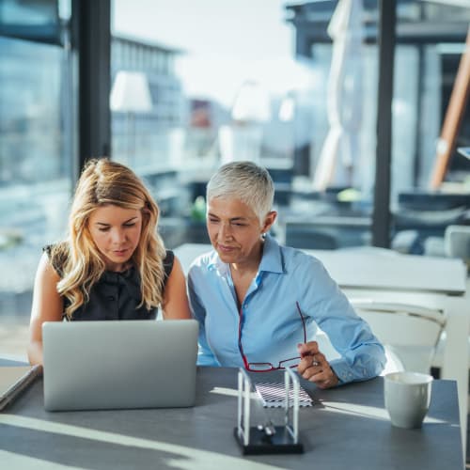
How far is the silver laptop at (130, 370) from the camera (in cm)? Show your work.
Endpoints: (43, 366), (196, 363)
Actual span ≈ 32.2 cm
Span in the image = √((196 − 43)² + (366 − 363)²) = 153 px
Focal length ≈ 800 px
Distance = focal length × actual span / span in the image = 800 × 32.2 / 153 = 168.4 cm
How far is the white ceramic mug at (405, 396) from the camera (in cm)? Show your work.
Endpoints: (408, 371), (408, 428)
Actual span ≈ 11.6 cm
Span in the image = 428 − 371 = 57 px
Distance = focal length × actual span / span in the image = 800 × 11.6 / 57 = 162.8 cm
